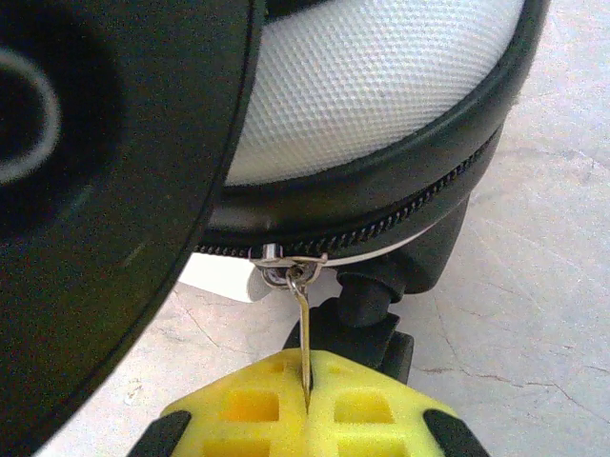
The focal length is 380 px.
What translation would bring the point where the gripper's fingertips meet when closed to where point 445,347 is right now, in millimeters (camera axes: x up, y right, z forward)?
(-19, 65, 78)

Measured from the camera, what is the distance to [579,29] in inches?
9.24

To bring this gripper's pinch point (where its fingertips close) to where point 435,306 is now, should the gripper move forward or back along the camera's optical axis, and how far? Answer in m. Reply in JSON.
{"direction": "forward", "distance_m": 0.088}

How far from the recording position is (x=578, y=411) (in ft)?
0.482

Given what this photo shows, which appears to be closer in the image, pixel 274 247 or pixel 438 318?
pixel 274 247

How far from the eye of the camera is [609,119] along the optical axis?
201 millimetres

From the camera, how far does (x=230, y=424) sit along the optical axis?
6.1cm

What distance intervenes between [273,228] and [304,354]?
0.027m

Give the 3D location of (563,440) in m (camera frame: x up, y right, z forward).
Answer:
(-0.082, 0.102, 0.144)

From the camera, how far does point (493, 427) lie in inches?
5.98

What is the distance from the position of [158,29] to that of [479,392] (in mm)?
174

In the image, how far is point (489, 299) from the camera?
17.5cm

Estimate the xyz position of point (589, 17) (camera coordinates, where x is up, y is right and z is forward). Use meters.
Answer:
(0.135, 0.184, 0.237)

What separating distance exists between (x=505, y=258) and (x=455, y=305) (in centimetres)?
3.5

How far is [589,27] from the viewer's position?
234 mm

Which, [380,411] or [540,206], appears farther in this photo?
[540,206]

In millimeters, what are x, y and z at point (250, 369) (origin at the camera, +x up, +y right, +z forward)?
(-30, -11, 80)

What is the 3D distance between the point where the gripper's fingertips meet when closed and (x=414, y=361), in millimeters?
97

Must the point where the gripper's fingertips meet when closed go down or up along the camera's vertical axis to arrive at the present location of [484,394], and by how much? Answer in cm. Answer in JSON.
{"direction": "down", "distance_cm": 3.5}

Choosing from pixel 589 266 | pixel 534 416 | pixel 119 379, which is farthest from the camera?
pixel 119 379

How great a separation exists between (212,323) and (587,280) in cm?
18.6

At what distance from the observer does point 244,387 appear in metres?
0.072

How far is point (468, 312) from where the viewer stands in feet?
0.575

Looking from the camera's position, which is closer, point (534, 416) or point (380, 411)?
point (380, 411)

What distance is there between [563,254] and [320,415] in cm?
16.7

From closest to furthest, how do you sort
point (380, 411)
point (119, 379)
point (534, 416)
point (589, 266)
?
1. point (380, 411)
2. point (534, 416)
3. point (589, 266)
4. point (119, 379)

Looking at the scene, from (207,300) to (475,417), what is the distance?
0.146 m
